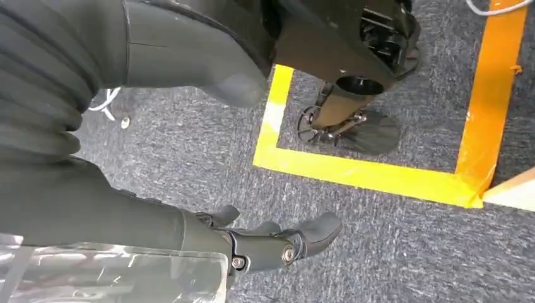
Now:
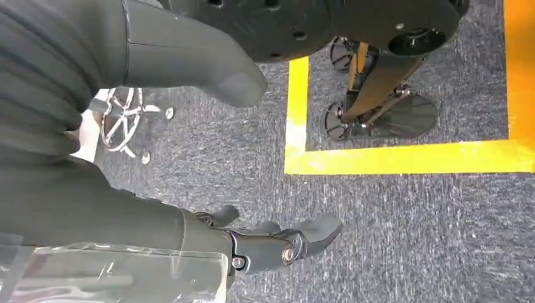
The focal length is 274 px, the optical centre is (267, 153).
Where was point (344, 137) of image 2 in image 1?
[312, 141]
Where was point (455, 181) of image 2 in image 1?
[401, 203]
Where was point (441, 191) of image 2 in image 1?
[387, 210]
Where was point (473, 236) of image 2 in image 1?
[404, 254]
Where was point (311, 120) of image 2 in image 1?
[287, 119]
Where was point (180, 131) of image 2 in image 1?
[162, 103]
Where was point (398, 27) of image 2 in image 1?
[342, 71]
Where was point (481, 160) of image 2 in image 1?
[427, 188]
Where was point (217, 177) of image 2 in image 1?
[190, 156]
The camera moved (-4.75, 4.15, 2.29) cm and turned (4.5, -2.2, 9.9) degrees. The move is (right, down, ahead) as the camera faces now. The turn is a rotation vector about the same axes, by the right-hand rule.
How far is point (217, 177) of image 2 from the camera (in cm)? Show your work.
Match in image 1: (190, 156)
Lens distortion: small
With the camera's turn undone = (190, 156) rotated by (-4.5, 2.2, -9.9) degrees = (204, 190)
Disparity in x = 204 − 217 = -13 px
Pixels from centre = 204 − 267 = -63 px
Depth = (focal length × move right − pixels from centre × move ahead) / disparity = (274 × (-4.75) − (-63) × 2.29) / (-13) = (-1301.5 − (-144.27)) / (-13) = -1157.23 / (-13) = 89.0 cm
